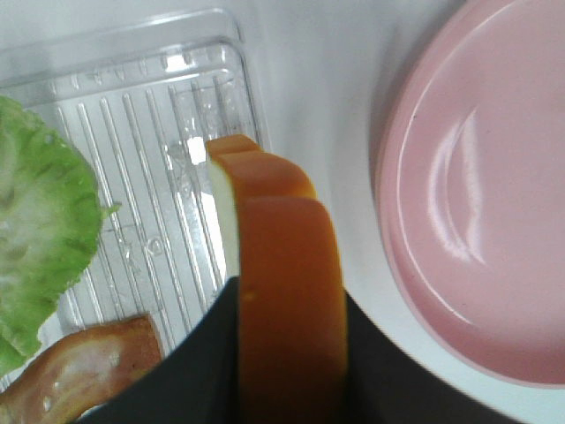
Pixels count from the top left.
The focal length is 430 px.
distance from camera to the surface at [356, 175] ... 22.6 centimeters
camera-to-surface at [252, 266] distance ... 7.6 centimeters
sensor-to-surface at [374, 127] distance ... 22.1 centimeters
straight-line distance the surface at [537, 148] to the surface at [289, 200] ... 18.7 centimeters
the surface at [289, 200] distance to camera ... 8.8 centimeters
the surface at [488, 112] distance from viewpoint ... 21.7 centimeters
